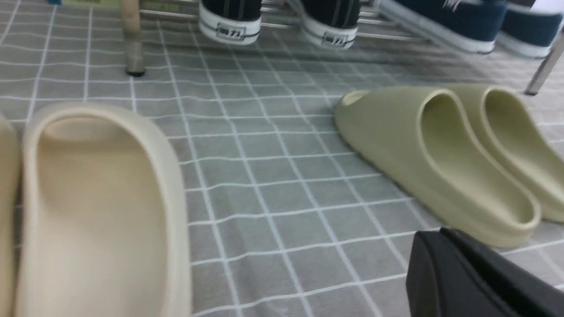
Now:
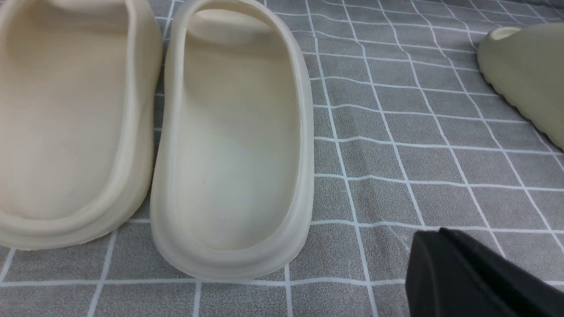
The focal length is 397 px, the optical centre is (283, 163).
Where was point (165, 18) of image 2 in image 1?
[24, 120]
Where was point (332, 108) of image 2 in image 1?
[207, 190]
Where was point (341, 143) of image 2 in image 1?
[218, 224]
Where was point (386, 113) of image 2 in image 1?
[259, 186]
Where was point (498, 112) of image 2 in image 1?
[356, 168]
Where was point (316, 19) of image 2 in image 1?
[185, 102]
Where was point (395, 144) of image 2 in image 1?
[270, 215]
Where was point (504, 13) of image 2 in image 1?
[356, 75]
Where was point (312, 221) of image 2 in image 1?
[192, 314]
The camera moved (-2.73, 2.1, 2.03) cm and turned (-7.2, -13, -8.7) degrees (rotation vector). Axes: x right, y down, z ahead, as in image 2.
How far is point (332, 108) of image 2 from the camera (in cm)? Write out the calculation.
Same point in image 1: (207, 190)
Lens distortion: small
With the camera's turn undone = (207, 190) rotated by (7.2, 13, 8.7) degrees = (298, 135)
Parallax in x = 298 − 332 = -34 px
Pixels from centre = 298 − 283 = 15 px
Depth = (focal length × move right − pixels from centre × move ahead) ÷ parallax = (397 × (-2.73) − 15 × 2.03) ÷ (-34) = (-1083.81 − 30.45) ÷ (-34) = -1114.26 ÷ (-34) = 32.8 cm
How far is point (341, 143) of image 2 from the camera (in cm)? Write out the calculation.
Same point in image 1: (218, 224)
Lens distortion: small
With the camera's turn undone = (218, 224) rotated by (7.2, 13, 8.7) degrees = (304, 170)
Parallax in x = 304 − 341 = -37 px
Pixels from centre = 304 − 283 = 21 px
Depth = (focal length × move right − pixels from centre × move ahead) ÷ parallax = (397 × (-2.73) − 21 × 2.03) ÷ (-37) = (-1083.81 − 42.63) ÷ (-37) = -1126.44 ÷ (-37) = 30.4 cm
